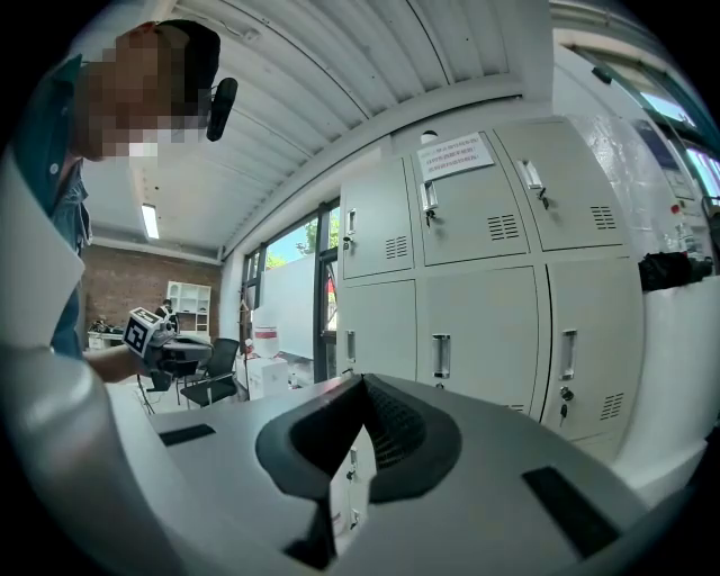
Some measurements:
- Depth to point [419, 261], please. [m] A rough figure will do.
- I'd say 0.47 metres.
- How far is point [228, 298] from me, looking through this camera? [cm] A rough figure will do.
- Point [228, 298] sits about 332 centimetres away.
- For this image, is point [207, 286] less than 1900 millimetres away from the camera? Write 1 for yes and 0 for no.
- 0
